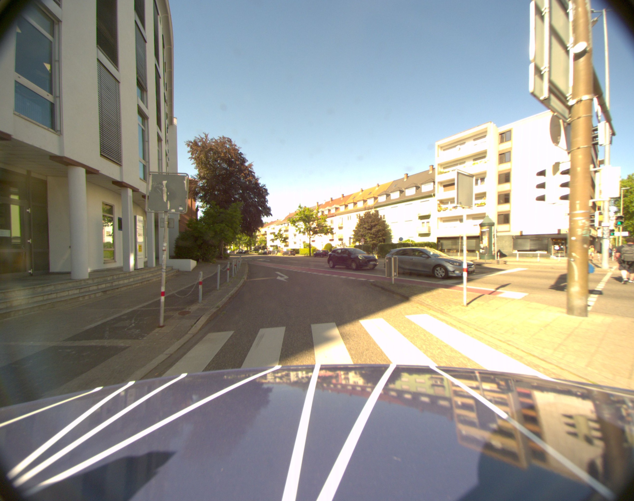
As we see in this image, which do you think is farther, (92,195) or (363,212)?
(363,212)

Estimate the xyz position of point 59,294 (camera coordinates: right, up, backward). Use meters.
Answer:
(-7.18, -1.15, -6.18)

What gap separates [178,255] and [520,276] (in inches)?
1004

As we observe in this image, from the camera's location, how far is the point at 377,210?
43783 millimetres

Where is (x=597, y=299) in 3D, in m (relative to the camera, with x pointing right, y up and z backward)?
(7.97, -1.33, -6.34)

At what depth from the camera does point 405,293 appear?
708cm

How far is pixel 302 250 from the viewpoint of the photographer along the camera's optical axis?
58028 millimetres

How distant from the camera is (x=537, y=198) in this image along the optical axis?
28036 millimetres

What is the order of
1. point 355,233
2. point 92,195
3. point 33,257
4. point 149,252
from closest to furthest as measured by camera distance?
point 33,257
point 92,195
point 149,252
point 355,233

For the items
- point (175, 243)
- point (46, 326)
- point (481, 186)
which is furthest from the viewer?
point (481, 186)

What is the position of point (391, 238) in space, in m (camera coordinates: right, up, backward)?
(14.43, 2.87, -43.66)

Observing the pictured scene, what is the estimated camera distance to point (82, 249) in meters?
6.95

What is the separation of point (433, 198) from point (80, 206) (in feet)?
131

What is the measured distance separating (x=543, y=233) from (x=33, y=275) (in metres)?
43.0

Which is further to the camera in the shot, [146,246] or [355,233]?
[355,233]

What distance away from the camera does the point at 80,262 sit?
272 inches

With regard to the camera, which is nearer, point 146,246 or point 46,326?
point 46,326

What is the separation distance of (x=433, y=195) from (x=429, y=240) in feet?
24.1

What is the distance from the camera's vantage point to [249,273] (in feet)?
54.5

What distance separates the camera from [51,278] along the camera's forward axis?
810 cm

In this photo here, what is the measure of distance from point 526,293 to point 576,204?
414 centimetres

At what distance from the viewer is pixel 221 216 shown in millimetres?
26905

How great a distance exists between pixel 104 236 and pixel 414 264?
14572 millimetres
